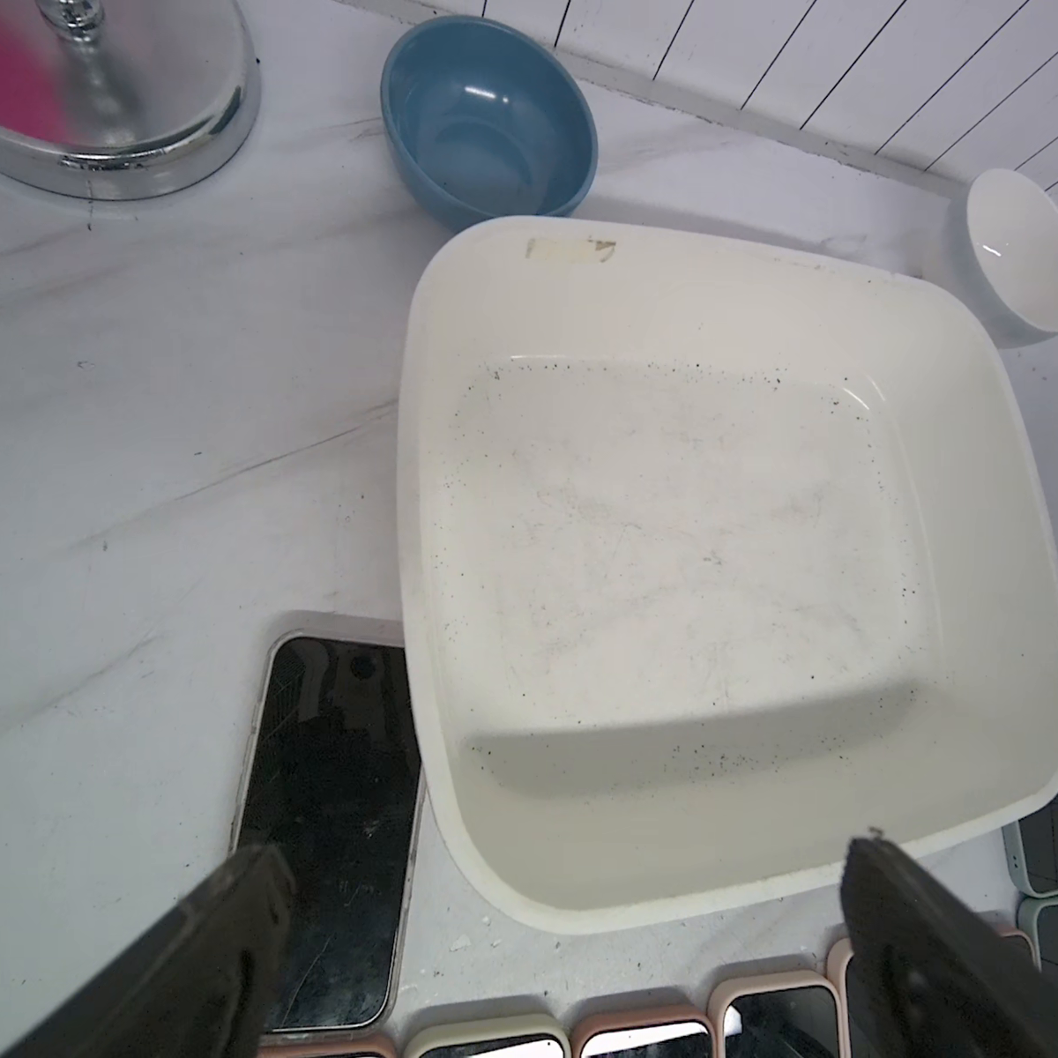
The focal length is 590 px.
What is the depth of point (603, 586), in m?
0.324
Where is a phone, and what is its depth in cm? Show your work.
Location: (332, 799)
Opposite edges: (238, 817), (413, 838)
Size in pixels = sqrt((413 - 238)^2 + (838 - 817)^2) = 176 px
Actual size: about 7.4 cm
Distance from the camera = focal length * actual size / size in pixels = 590 * 7.4 / 176 = 24.8 cm
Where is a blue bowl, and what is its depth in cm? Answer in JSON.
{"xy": [485, 108], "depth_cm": 34.7}
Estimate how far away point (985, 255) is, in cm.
46.0
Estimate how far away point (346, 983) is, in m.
0.250
